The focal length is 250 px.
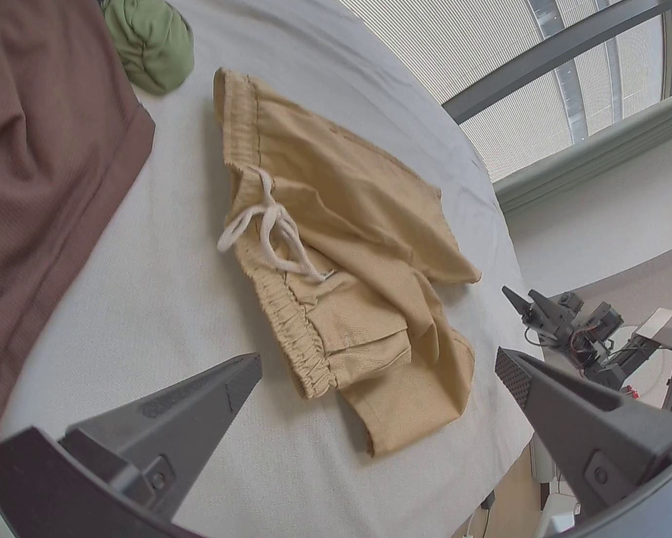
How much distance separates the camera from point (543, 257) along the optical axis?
1.54 meters

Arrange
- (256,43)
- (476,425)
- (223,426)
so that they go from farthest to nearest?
(476,425) > (256,43) > (223,426)

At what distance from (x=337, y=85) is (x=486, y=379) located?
625 mm

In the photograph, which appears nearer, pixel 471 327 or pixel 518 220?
pixel 471 327

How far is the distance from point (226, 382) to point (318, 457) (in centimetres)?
17.3

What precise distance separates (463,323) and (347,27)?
2.756 feet

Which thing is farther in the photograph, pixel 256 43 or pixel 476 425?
pixel 476 425

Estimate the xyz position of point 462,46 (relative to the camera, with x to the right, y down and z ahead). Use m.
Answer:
(0.604, -1.099, 0.845)

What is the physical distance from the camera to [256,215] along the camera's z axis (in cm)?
18.4

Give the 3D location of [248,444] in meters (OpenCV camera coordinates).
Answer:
(-0.066, 0.130, 0.166)

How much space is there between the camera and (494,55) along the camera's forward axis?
853 mm

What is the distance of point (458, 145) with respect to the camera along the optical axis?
2.986ft

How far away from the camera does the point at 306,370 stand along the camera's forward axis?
0.17 meters

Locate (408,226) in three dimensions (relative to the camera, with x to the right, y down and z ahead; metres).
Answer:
(0.081, -0.047, 0.271)

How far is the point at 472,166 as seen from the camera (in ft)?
3.23

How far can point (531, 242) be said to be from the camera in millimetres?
1621

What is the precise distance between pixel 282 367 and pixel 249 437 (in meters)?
0.06

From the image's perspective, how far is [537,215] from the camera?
1588 mm

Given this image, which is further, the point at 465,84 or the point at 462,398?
the point at 465,84

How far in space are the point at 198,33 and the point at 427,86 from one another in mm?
1322

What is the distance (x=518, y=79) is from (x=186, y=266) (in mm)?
1554

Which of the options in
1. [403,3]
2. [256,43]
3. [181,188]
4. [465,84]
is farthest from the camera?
[465,84]

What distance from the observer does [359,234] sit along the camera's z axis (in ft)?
0.78
